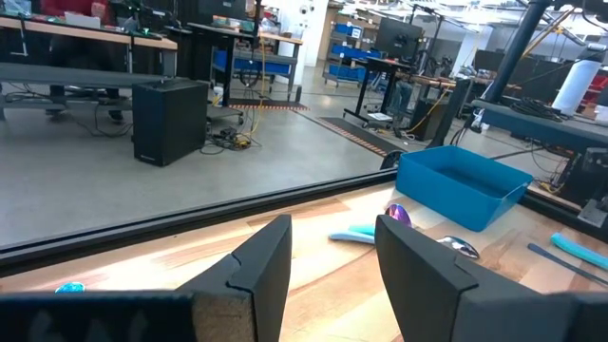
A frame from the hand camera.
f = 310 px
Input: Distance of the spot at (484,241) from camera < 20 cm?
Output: no
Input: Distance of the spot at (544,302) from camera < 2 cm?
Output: no
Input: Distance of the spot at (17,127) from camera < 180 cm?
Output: no
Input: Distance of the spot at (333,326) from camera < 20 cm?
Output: no
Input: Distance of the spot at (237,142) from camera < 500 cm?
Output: yes
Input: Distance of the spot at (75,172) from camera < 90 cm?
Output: no
